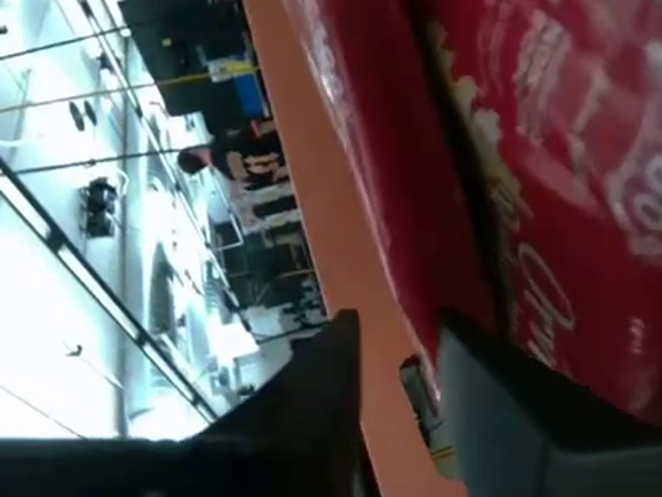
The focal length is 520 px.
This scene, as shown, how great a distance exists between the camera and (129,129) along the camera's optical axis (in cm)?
484.9

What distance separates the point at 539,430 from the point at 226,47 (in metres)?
3.223

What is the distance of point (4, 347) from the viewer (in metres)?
3.544

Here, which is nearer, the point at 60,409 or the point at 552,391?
the point at 552,391

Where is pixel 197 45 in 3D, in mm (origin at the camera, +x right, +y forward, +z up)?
(-756, 2979, 1158)

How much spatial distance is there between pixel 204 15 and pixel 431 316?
10.351ft

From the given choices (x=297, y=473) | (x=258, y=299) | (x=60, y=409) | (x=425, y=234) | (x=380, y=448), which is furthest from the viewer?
(x=258, y=299)

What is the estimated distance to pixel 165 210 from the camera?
4.858 metres

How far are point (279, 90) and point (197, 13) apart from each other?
9.984 feet

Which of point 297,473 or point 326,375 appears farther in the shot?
point 326,375

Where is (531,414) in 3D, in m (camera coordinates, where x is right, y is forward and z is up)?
(0.025, 0.063, -0.021)

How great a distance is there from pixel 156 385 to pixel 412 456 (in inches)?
192.52

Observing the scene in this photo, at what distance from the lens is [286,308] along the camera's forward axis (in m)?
4.680

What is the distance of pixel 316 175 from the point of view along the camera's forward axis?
0.215 m

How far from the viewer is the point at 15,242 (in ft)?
12.265

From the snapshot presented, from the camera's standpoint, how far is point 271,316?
185.29 inches

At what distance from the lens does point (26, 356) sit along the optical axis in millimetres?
3717

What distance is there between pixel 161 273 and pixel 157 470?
499.9 centimetres

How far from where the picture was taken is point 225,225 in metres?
4.772

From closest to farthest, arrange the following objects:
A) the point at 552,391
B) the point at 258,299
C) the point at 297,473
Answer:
the point at 297,473 → the point at 552,391 → the point at 258,299

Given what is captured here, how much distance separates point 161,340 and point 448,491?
484.5 centimetres

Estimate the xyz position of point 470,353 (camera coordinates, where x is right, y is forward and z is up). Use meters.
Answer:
(0.023, 0.083, -0.017)

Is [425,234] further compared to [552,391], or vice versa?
[425,234]
